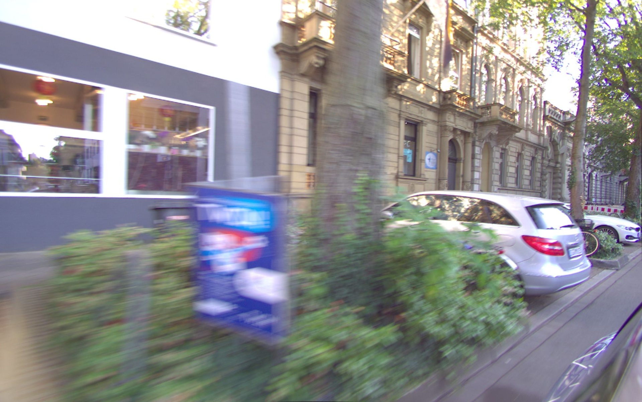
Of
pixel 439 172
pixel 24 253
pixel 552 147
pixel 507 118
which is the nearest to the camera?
pixel 24 253

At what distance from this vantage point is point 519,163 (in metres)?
21.2

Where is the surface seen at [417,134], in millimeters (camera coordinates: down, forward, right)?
(-2560, 14022, 4273)

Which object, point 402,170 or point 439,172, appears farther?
point 439,172

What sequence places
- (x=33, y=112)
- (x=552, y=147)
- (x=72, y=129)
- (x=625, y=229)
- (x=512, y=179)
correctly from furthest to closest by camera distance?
(x=552, y=147), (x=512, y=179), (x=625, y=229), (x=33, y=112), (x=72, y=129)

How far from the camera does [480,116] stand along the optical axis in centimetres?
1606

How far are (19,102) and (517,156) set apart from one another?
2340 cm

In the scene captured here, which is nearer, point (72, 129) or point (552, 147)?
point (72, 129)

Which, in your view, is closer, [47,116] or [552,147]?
[47,116]

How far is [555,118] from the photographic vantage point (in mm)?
23722

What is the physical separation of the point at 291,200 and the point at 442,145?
1411 centimetres

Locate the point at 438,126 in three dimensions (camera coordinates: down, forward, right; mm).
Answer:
(-3015, 14656, 5371)

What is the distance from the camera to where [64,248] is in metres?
3.45

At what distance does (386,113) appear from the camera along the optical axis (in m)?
2.98

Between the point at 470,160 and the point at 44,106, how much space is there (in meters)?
16.9

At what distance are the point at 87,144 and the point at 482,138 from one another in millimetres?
16422

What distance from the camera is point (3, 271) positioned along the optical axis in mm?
4805

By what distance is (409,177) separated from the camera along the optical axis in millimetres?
13302

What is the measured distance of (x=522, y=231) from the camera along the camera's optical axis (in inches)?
176

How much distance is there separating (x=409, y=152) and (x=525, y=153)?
39.0 feet

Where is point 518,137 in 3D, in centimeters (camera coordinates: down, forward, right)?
(-340, 1984, 1203)

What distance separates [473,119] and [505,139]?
3.13 m

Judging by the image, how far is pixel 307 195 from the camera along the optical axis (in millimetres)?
1651
